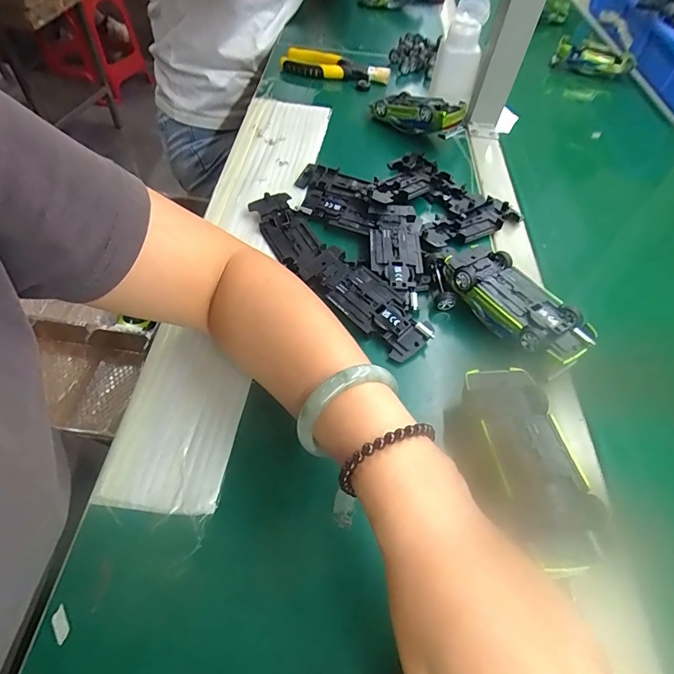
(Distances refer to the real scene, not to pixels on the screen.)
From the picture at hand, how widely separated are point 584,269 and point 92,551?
35.79 inches

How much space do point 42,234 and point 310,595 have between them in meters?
0.241

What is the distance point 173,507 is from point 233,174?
1.190 feet

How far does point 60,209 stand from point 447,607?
25.4cm

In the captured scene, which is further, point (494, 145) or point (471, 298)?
point (494, 145)

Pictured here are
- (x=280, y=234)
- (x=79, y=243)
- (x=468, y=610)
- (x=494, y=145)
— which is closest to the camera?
(x=468, y=610)

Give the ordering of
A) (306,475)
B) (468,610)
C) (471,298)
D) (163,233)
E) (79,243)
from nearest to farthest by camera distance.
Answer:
(468,610) → (79,243) → (163,233) → (306,475) → (471,298)

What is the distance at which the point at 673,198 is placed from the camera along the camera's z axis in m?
0.672

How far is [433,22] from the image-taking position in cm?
88.1

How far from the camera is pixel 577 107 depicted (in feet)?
2.632

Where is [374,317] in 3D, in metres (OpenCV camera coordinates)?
(0.031, -0.016, 0.349)

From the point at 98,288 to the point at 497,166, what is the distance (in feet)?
1.682

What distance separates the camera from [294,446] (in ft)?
0.966

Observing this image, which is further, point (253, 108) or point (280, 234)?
point (253, 108)

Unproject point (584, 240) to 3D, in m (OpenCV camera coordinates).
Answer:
(0.481, -0.188, 0.814)

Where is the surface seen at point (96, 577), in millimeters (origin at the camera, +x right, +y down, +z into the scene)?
(-138, 138, 240)

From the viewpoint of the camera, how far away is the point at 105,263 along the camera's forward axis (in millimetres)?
231

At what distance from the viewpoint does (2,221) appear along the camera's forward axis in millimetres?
192

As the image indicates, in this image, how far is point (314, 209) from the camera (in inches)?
17.03

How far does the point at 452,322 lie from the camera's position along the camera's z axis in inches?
14.90

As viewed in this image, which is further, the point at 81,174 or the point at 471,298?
the point at 471,298

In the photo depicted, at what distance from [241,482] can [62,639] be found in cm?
11.8

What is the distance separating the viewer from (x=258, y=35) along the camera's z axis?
75.1cm
